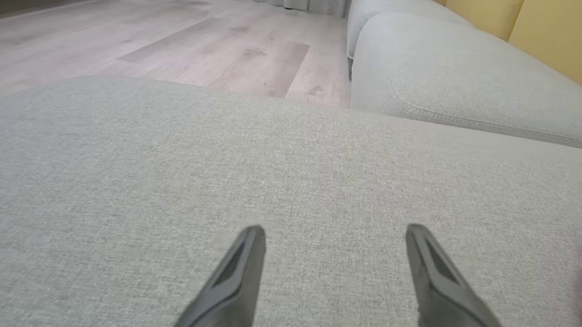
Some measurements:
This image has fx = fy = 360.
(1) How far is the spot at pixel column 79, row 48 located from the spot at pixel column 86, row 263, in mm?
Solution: 1810
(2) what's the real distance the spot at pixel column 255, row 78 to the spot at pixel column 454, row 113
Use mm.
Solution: 1187
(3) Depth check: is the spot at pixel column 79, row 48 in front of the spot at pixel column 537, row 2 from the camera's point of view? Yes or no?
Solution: no
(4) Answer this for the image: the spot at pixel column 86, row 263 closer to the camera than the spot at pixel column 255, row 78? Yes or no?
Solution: yes
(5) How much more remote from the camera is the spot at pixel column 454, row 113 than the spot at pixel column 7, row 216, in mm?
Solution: 369
